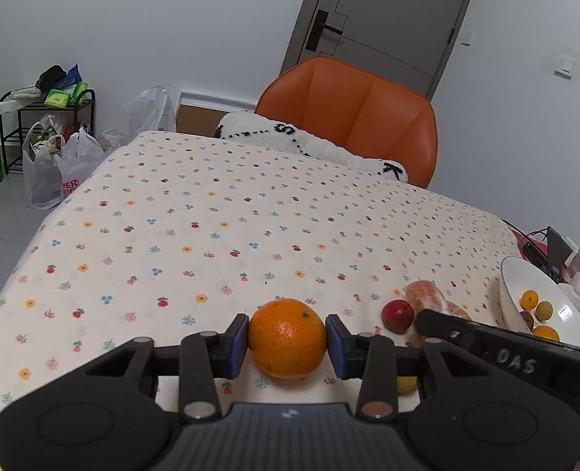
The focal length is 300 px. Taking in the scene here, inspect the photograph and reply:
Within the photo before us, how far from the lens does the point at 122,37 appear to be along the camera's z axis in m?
1.154

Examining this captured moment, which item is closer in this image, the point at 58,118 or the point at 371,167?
the point at 371,167

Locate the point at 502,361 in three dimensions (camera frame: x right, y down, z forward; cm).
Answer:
(9.1, 5.3, 9.8)

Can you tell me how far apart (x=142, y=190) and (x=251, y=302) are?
16.0 centimetres

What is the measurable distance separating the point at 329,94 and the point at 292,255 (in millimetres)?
633

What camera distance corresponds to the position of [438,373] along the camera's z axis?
70mm

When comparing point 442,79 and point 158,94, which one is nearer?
point 158,94

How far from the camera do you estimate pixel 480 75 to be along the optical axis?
1151 millimetres

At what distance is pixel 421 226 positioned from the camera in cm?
37.7

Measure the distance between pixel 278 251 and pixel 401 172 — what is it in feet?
1.738

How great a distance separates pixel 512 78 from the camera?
3.108 ft

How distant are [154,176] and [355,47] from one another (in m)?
1.508

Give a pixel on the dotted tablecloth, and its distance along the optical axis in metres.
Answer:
(219,230), 0.250 metres

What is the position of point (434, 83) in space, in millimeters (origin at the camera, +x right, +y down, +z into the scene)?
(853, -909, 1490)

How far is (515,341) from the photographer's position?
0.094 meters

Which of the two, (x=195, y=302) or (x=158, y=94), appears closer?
(x=195, y=302)

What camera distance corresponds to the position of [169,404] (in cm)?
12.6

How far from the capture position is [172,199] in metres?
0.266
